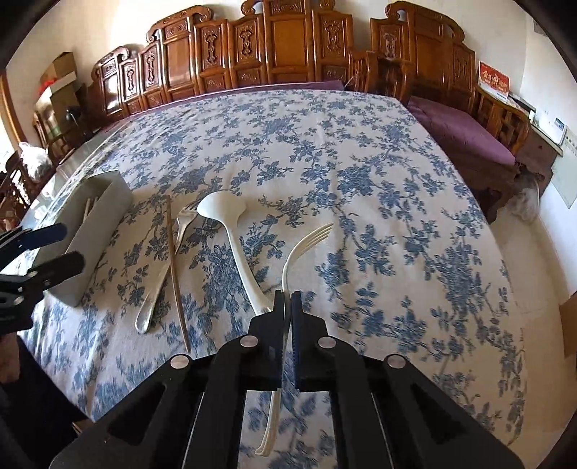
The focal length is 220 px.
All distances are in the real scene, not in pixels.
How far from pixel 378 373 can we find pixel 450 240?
212 millimetres

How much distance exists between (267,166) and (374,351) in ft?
0.85

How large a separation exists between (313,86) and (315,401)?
119.4 centimetres

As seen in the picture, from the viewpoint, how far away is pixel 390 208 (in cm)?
23.7

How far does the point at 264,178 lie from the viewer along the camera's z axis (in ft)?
0.92

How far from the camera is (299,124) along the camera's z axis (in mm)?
380

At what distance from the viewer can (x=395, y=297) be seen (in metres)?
0.17

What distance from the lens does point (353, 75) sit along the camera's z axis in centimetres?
81.9

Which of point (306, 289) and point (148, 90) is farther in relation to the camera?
point (148, 90)

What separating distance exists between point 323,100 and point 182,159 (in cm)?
37.5

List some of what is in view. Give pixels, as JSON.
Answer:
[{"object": "red plaque", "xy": [494, 80]}, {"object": "white plastic fork", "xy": [307, 241]}]

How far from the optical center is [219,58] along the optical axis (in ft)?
3.04

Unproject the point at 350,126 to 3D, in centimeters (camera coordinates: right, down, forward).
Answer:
(12.1, -22.2, 37.0)

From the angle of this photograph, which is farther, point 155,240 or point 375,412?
point 155,240

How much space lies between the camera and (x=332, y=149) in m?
0.32

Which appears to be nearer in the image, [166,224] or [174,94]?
[166,224]

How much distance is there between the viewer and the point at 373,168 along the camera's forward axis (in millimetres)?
285

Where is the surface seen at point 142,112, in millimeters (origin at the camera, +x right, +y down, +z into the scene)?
(-1013, -918, 1108)
